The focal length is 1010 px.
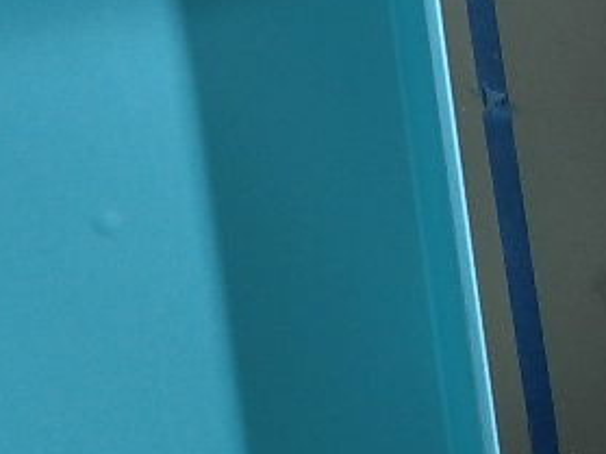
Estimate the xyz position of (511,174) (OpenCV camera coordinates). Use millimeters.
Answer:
(74, -18, 356)

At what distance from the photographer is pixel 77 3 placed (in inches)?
14.09

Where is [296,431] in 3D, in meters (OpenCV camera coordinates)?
(-0.002, 0.073, 0.375)

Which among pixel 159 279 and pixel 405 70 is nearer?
pixel 405 70

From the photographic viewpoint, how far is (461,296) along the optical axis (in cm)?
26.4

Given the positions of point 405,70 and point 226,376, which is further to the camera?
point 226,376

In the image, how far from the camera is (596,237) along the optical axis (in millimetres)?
357

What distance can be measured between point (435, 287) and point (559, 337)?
0.051 m

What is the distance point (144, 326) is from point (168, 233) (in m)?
0.035

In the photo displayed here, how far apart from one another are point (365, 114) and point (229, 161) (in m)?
0.051

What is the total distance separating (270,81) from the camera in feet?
1.170

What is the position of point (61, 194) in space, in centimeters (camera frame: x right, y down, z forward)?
(-8.5, -1.2, 36.9)

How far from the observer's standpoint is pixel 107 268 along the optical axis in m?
0.371

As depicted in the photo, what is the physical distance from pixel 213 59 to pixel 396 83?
0.065 m

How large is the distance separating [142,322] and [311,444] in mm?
75

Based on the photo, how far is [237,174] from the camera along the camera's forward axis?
363 millimetres

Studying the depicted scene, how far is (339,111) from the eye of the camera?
0.356 meters

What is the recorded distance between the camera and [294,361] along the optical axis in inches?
14.60

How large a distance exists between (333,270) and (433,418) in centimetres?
6.4

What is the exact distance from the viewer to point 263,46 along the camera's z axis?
355 millimetres
